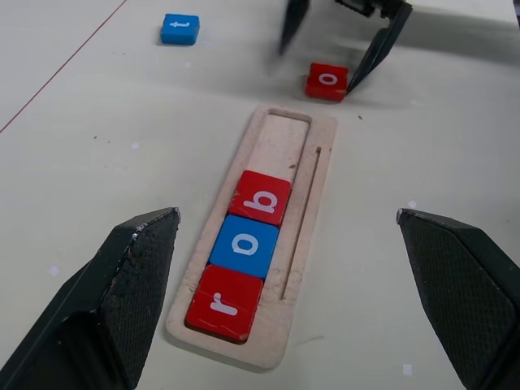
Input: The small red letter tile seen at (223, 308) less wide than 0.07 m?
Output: Yes.
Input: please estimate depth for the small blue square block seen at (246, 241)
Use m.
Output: 0.176 m.
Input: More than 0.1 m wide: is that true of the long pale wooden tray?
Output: No.
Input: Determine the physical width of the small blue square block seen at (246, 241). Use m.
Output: 0.032 m.
